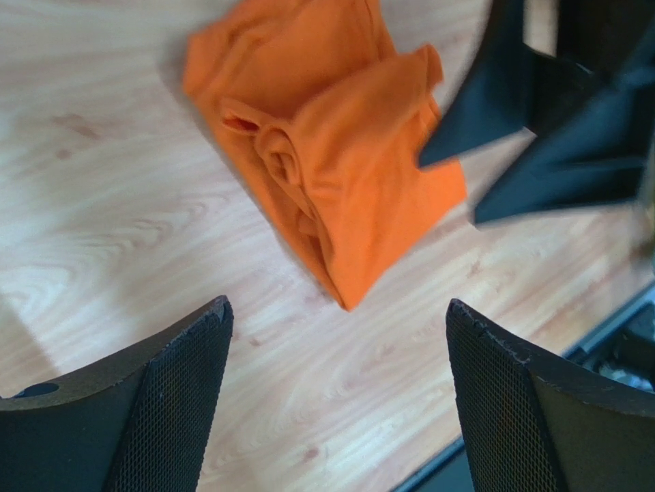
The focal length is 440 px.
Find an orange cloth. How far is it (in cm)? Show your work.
Pixel: (319, 110)
Edges: (249, 187), (439, 59)
Size in the image = √((439 − 249)² + (187 − 59)²) = 229 px
Actual size ≈ 17.6 cm
Distance from the camera = focal length × actual size ÷ size in the image = 440 × 17.6 ÷ 229 = 33.8 cm
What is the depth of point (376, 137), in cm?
32.6
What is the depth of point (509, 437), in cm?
9.2
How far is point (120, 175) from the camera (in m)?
0.307
